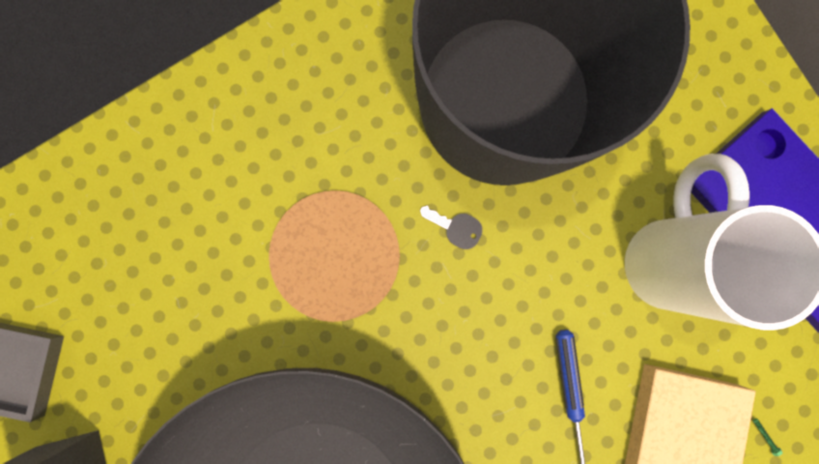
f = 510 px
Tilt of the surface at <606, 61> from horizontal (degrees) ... 86 deg
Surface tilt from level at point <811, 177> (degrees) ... 0 deg
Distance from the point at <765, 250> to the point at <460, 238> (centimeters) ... 19.1 centimetres
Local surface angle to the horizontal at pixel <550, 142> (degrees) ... 0 deg
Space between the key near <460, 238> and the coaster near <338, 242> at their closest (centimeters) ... 2.3 centimetres
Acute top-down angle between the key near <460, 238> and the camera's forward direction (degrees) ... 67 deg
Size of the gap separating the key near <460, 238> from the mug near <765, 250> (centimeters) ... 10.7 centimetres
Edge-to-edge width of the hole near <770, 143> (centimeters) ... 2.2 centimetres
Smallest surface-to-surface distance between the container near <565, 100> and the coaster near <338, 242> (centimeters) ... 5.9 centimetres
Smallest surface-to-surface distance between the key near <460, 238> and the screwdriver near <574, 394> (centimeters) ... 8.5 centimetres
